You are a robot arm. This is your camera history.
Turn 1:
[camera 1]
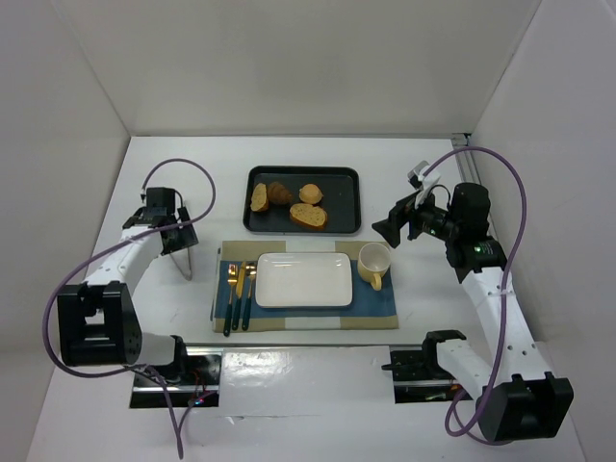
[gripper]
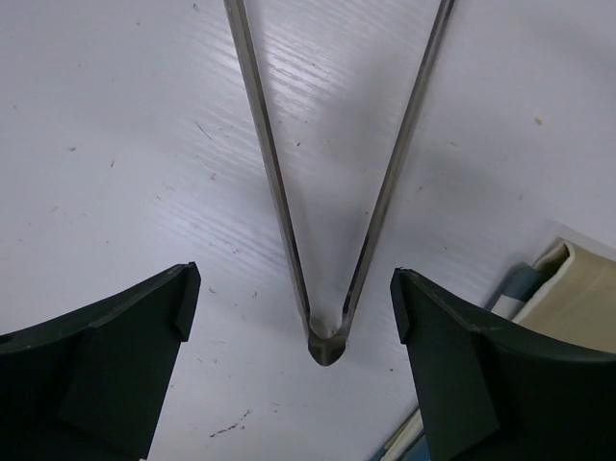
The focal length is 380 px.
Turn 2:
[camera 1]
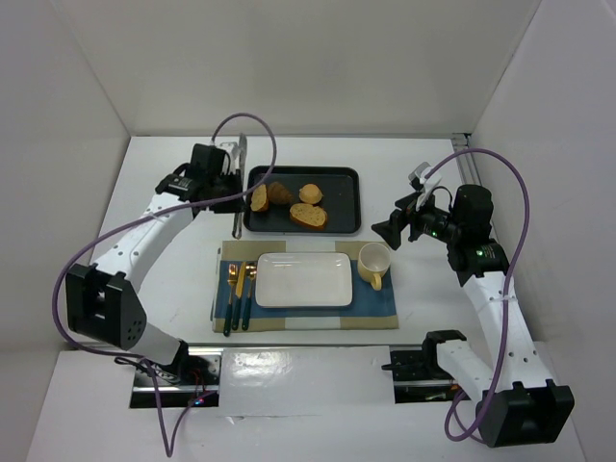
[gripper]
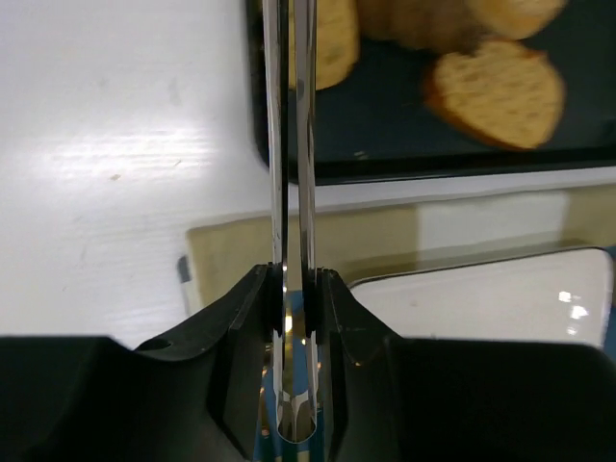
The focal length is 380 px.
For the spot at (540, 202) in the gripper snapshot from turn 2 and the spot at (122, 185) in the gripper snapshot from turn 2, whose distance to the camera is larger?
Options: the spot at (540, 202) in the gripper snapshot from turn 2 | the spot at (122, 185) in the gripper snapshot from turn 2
the spot at (540, 202) in the gripper snapshot from turn 2
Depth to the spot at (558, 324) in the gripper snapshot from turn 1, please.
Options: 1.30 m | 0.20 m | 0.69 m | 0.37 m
0.20 m
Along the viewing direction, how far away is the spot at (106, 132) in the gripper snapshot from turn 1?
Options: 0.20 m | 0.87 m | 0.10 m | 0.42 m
0.20 m
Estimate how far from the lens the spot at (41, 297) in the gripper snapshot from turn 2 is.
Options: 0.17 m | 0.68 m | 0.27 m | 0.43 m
0.27 m
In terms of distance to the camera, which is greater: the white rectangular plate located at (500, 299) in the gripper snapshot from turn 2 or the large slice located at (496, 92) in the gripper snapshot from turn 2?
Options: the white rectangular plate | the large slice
the white rectangular plate
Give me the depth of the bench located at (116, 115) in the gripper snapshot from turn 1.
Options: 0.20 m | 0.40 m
0.20 m
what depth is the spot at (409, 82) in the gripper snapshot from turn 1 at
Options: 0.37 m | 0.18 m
0.18 m
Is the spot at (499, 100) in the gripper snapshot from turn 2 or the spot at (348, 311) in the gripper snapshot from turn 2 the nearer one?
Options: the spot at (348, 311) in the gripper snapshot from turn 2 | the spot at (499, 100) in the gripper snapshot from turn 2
the spot at (348, 311) in the gripper snapshot from turn 2
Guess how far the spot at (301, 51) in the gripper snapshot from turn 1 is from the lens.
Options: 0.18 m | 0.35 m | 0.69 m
0.18 m
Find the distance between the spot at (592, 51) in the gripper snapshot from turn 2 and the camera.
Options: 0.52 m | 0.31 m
0.31 m
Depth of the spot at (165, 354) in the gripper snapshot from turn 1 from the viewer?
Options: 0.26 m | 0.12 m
0.12 m
